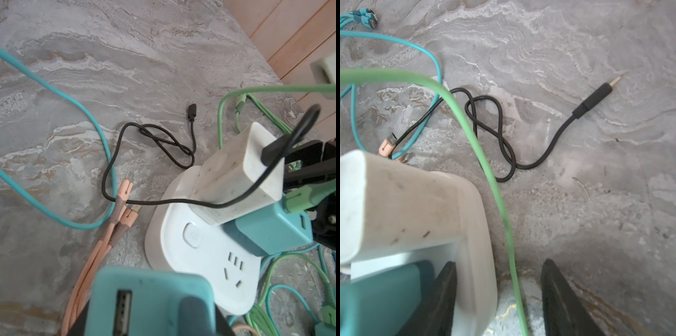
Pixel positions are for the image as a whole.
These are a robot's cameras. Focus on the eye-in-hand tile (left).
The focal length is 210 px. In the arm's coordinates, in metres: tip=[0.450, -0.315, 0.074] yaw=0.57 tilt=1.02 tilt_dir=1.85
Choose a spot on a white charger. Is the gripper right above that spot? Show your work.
White charger: pixel (238, 177)
Where the gripper would land: (146, 302)
Offset right in the picture ≈ 0.050 m
Offset up in the picture ≈ 0.062 m
Picture right, in the arm's axes = (cos(yaw), sin(yaw)) = (cos(0.57), sin(0.57)) = (0.842, 0.540)
Picture up, in the arm's axes = (-sin(yaw), cos(yaw)) = (-0.540, 0.842)
Move = offset right * picture right + offset up * picture up = 0.050 * (0.842, 0.540) + 0.062 * (-0.540, 0.842) = (0.009, 0.079) m
New position = tip + move = (0.450, -0.315) + (0.009, 0.079) = (0.459, -0.236) m
Distance to move = sqrt(0.009^2 + 0.079^2) = 0.080 m
Lined up (within 0.02 m)? 0.080 >= 0.02, so no
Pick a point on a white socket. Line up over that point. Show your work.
White socket: pixel (203, 260)
Where the gripper would land: (146, 302)
Offset right in the picture ≈ 0.060 m
Offset up in the picture ≈ 0.025 m
Picture right, in the arm's axes = (cos(yaw), sin(yaw)) = (cos(0.57), sin(0.57)) = (0.842, 0.540)
Picture up, in the arm's axes = (-sin(yaw), cos(yaw)) = (-0.540, 0.842)
Move = offset right * picture right + offset up * picture up = 0.060 * (0.842, 0.540) + 0.025 * (-0.540, 0.842) = (0.037, 0.053) m
New position = tip + move = (0.450, -0.315) + (0.037, 0.053) = (0.487, -0.262) m
Distance to move = sqrt(0.037^2 + 0.053^2) = 0.065 m
Lined up before the move (within 0.02 m)? 0.065 >= 0.02, so no
